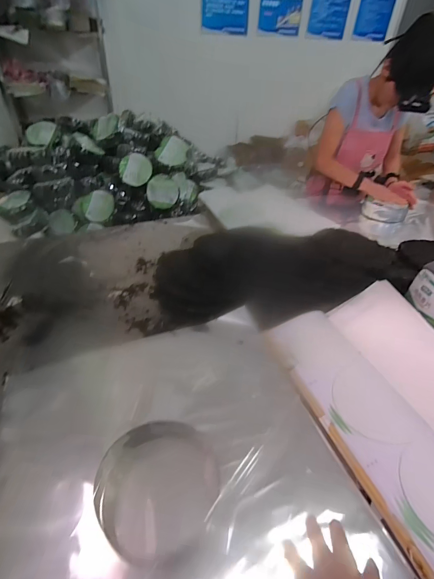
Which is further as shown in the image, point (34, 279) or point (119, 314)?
point (34, 279)

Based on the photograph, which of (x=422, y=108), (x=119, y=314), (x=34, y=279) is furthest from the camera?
(x=422, y=108)

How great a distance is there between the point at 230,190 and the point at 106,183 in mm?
636

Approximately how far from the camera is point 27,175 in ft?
4.648

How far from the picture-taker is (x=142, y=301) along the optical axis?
0.816 metres

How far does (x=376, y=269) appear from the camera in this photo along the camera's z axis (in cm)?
77.8

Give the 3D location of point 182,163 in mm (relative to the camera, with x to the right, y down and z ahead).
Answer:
(-170, -613, 1489)

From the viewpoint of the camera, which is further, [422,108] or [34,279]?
[422,108]

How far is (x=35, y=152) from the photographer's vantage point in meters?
1.350

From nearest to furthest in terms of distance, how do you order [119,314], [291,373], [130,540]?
[130,540], [291,373], [119,314]

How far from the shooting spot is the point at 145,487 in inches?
19.13

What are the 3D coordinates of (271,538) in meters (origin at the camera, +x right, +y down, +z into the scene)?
(0.078, 0.358, 0.440)

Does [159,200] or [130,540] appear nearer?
[130,540]

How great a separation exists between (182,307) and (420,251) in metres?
0.692

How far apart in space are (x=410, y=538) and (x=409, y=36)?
146.0 cm

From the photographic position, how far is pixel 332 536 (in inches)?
16.99

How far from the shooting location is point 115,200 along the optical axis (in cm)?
150.5

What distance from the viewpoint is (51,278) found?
35.43 inches

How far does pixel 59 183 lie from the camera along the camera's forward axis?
1359mm

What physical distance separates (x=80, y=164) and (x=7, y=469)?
1.400 metres

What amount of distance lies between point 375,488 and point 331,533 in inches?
3.86

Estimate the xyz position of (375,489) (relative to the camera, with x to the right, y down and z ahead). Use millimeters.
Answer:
(244, 307, 470)

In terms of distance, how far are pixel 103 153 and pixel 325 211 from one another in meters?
1.145
